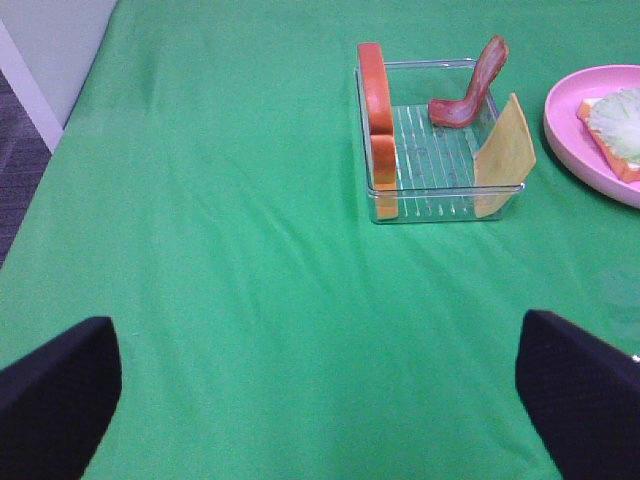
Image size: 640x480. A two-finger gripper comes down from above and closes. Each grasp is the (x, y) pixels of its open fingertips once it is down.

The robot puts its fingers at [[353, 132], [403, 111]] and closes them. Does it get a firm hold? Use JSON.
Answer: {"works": true}

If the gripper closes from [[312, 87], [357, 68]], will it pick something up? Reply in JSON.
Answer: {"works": false, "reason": "slips"}

